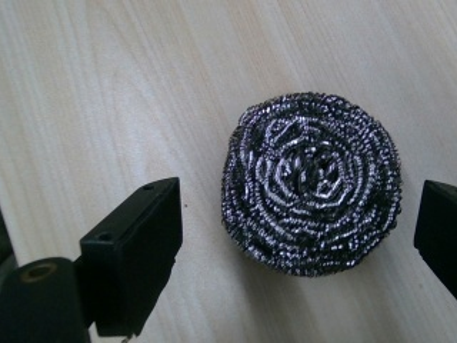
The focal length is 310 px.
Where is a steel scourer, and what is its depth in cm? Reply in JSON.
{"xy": [312, 180], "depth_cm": 9.2}
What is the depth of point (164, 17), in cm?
14.0
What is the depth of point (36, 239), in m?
0.13
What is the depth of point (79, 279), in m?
0.06
